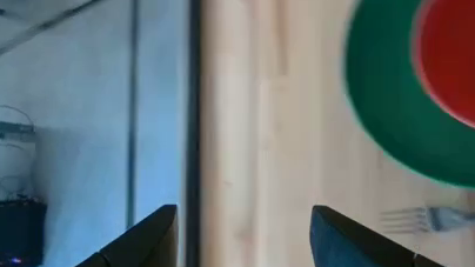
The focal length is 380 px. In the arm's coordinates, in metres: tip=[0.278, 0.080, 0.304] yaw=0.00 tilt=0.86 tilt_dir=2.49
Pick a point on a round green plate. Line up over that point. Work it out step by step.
Round green plate: pixel (470, 159)
Spot straight below the gripper: (468, 212)
Error right in the picture ≈ 0.008 m
Error up in the picture ≈ 0.045 m
Picture right, in the arm's axes = (cos(yaw), sin(yaw)) = (cos(0.00), sin(0.00)) = (1.000, 0.000)
Picture up, in the arm's axes = (-sin(yaw), cos(yaw)) = (0.000, 1.000)
Move = error right · picture right + error up · picture up = 0.008 · (1.000, 0.000) + 0.045 · (0.000, 1.000) = (0.008, 0.045) m
Target = tip + move = (0.278, 0.080) + (0.008, 0.045) = (0.286, 0.125) m
Length of the move = √(0.008² + 0.045²) = 0.046 m
Already lined up (within 0.02 m)? 0.046 ≥ 0.02, so no
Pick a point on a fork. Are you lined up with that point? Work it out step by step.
Fork: pixel (423, 219)
Spot straight below the gripper: (468, 212)
Error right in the picture ≈ -0.037 m
Error up in the picture ≈ -0.007 m
Picture right, in the arm's axes = (cos(yaw), sin(yaw)) = (cos(0.00), sin(0.00)) = (1.000, 0.000)
Picture up, in the arm's axes = (-sin(yaw), cos(yaw)) = (0.000, 1.000)
Move = error right · picture right + error up · picture up = -0.037 · (1.000, 0.000) + (-0.007) · (0.000, 1.000) = (-0.037, -0.007) m
Target = tip + move = (0.278, 0.080) + (-0.037, -0.007) = (0.241, 0.073) m
Length of the move = √((-0.037)² + (-0.007)²) = 0.038 m
Lined up (within 0.02 m)? 0.038 ≥ 0.02, so no
